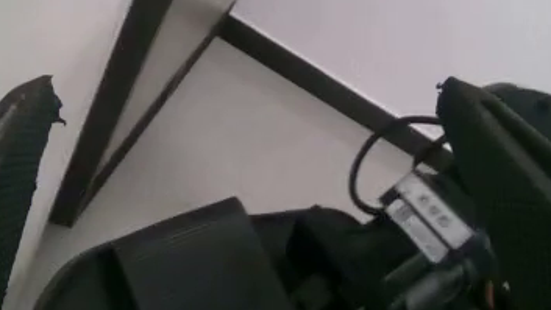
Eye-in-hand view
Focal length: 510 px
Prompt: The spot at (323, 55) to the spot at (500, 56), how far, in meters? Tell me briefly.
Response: 0.40 metres or so.

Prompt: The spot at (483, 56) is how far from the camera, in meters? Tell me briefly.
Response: Somewhere near 1.25 metres.

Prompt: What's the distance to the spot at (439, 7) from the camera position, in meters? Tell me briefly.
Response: The depth is 1.20 metres.

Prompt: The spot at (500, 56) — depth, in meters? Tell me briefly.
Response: That's 1.24 metres.

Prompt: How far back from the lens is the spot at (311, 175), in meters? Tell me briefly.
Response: 1.19 metres.

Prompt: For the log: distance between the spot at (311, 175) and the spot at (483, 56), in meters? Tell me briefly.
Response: Straight line: 0.49 metres.

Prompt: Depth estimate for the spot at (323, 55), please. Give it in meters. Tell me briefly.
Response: I'd say 1.31 metres.

